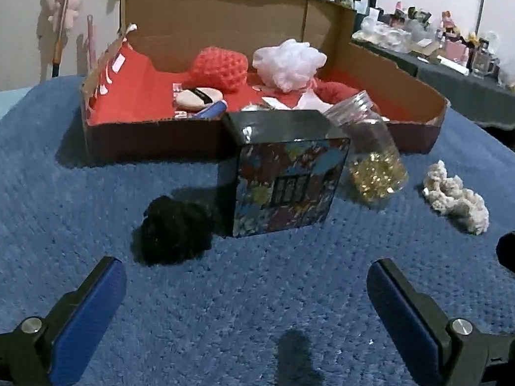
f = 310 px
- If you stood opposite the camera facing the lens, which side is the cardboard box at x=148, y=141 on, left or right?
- right
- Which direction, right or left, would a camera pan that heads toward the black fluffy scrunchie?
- left
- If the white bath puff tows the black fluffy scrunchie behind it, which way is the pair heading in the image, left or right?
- right
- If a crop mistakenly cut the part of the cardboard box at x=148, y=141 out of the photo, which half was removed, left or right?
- left
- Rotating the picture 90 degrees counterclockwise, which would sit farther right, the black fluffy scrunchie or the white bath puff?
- the black fluffy scrunchie
